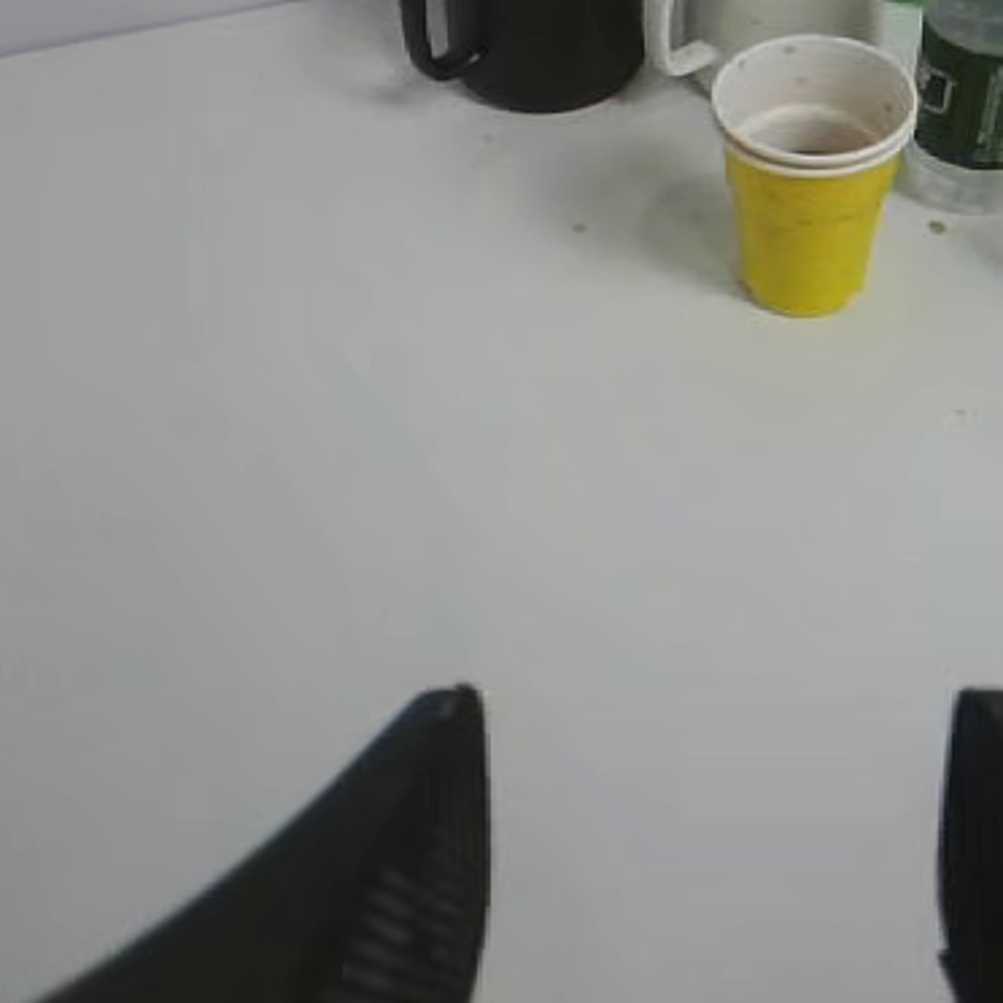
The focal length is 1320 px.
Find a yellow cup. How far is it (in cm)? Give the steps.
Location: (818, 111)
Edges: (803, 37), (848, 302)
Span in the image = √((848 - 803)² + (302 - 37)²) = 269 px
Real span ≈ 9.8 cm
Depth = focal length · real span / span in the image = 1320 · 9.8 / 269 = 48.1 cm
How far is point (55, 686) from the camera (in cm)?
39.6
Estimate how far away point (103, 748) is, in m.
0.382
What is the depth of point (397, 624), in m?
0.410
